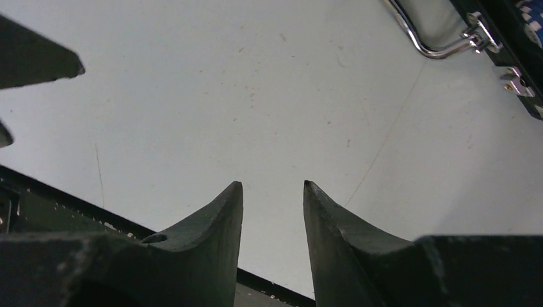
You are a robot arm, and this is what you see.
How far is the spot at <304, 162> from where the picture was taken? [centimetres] 26.7
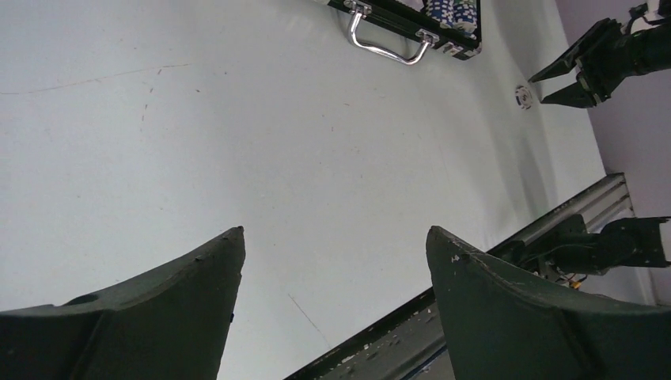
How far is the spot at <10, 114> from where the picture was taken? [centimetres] 24.8
